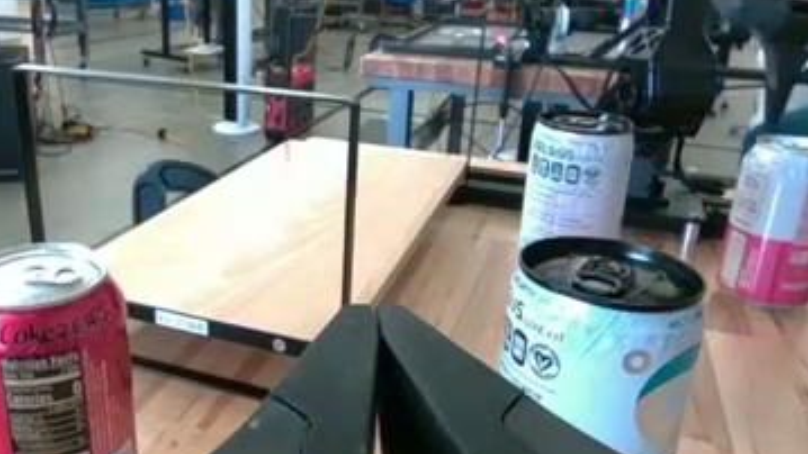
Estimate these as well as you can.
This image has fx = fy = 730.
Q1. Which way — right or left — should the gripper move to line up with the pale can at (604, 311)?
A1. right

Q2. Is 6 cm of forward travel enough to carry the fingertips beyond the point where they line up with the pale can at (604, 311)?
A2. no

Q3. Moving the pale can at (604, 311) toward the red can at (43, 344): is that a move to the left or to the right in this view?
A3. left

